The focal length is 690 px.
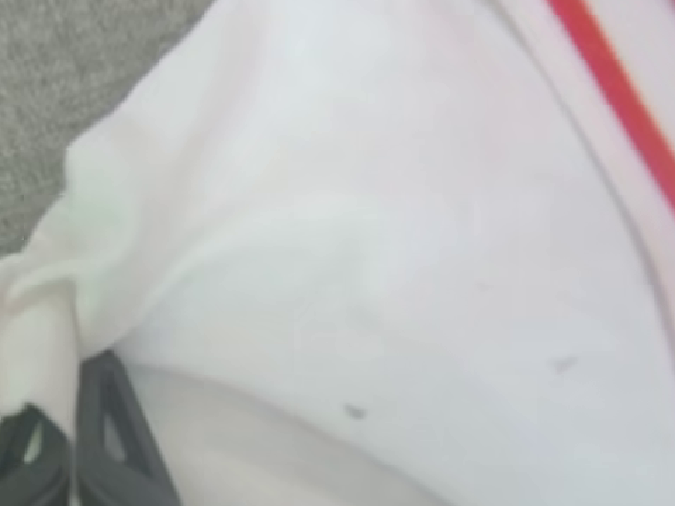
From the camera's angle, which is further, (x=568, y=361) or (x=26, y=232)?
(x=568, y=361)

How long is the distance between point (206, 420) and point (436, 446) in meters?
0.032

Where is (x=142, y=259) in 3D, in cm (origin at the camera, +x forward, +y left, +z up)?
(9.1, 2.6, -0.1)

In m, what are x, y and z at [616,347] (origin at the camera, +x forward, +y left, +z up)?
(0.113, -0.039, -0.014)

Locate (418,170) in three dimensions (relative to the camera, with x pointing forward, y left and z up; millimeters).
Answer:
(106, -11, 11)

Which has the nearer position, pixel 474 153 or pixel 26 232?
pixel 26 232

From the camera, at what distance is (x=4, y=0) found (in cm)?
9.2

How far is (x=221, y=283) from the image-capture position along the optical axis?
0.312 ft

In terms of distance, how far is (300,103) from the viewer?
0.336ft

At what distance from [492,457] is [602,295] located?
0.029m

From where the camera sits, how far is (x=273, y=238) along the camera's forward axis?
97 mm

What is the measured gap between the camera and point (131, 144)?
9.4 centimetres

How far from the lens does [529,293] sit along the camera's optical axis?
4.32 inches

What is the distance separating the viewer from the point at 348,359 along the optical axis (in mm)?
100

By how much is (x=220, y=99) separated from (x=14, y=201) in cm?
3.2

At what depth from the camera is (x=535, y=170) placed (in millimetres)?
113

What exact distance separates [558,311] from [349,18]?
51mm

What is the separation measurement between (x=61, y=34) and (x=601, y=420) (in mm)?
95

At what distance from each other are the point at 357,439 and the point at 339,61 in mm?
54

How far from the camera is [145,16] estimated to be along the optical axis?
0.322 feet
